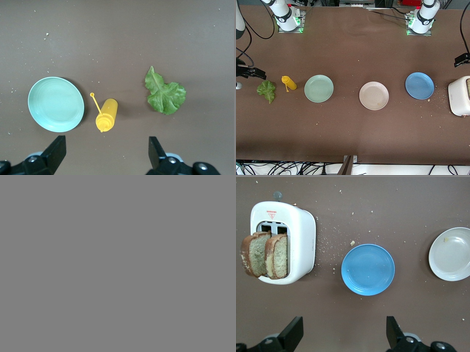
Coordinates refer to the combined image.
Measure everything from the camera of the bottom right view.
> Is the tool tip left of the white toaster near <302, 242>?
no
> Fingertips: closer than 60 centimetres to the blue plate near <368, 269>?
yes
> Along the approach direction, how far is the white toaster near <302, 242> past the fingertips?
0.235 metres
